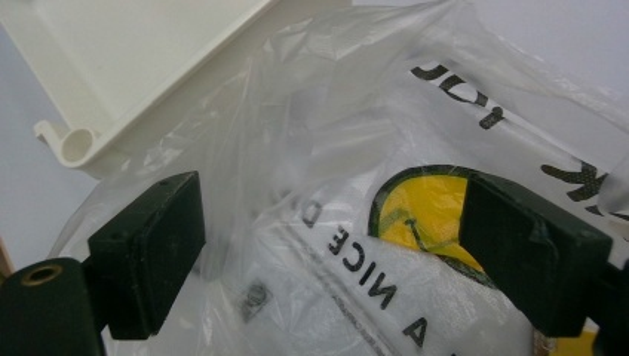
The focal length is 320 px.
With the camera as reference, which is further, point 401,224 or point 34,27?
point 34,27

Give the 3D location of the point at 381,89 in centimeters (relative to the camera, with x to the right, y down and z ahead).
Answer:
(4.2, -5.4, 20.0)

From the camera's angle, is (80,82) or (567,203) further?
(80,82)

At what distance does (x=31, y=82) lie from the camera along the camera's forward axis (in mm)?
266

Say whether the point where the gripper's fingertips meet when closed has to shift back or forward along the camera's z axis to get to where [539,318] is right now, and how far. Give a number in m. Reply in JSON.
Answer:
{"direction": "back", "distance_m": 0.042}

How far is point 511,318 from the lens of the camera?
15.7 centimetres

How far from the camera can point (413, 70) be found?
0.621ft

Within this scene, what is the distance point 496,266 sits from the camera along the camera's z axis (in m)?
0.08

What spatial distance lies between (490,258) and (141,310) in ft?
0.28

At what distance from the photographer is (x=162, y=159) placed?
0.462 ft

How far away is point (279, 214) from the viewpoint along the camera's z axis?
0.637 ft

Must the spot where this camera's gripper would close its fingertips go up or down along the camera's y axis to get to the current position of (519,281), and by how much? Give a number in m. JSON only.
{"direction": "down", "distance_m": 0.018}

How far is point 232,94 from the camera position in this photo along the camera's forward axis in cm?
15.6

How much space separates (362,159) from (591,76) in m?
0.14

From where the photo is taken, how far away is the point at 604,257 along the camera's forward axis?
62 millimetres

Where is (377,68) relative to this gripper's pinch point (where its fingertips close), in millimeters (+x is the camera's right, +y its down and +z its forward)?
(17, -50, 17)

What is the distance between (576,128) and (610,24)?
9.7 cm

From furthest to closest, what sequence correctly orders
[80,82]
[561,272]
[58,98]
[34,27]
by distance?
1. [34,27]
2. [80,82]
3. [58,98]
4. [561,272]

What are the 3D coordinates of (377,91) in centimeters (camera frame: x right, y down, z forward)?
(3.9, -5.3, 19.8)

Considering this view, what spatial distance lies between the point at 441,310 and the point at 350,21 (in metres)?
0.14

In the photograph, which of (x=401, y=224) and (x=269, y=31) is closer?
(x=269, y=31)

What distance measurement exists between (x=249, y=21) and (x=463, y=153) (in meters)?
0.13

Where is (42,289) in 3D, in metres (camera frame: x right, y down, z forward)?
(-0.049, 0.020, 0.058)

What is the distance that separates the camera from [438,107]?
0.613ft

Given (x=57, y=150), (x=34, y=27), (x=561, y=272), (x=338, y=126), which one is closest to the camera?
(x=561, y=272)

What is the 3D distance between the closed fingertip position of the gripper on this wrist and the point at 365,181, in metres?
0.08

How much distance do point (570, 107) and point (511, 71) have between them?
25mm
